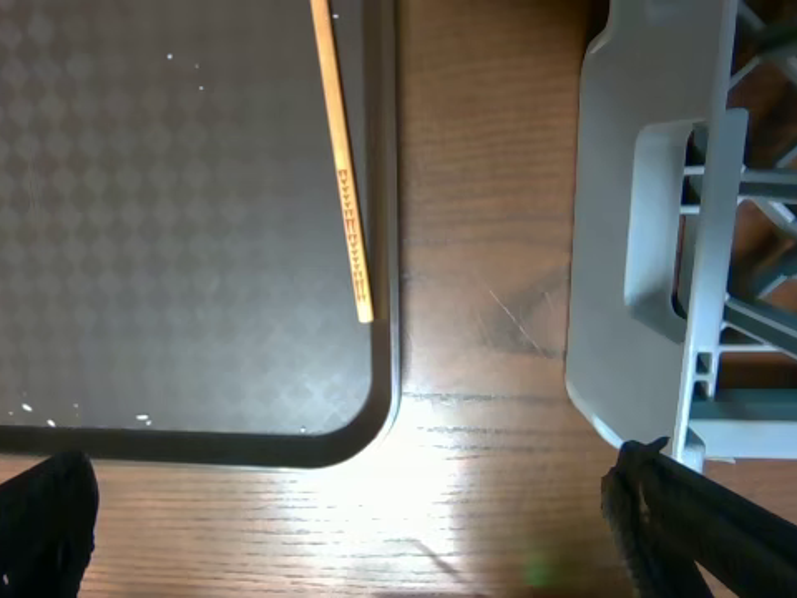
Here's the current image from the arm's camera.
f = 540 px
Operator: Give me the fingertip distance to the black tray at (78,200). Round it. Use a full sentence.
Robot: Right now, the black tray at (78,200) is 24 centimetres from the gripper tips.
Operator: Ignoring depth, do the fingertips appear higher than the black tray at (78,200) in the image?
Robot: No.
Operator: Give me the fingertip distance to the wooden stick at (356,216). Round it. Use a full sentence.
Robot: Right now, the wooden stick at (356,216) is 17 centimetres from the gripper tips.
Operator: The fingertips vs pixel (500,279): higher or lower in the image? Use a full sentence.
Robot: The fingertips are lower in the image.
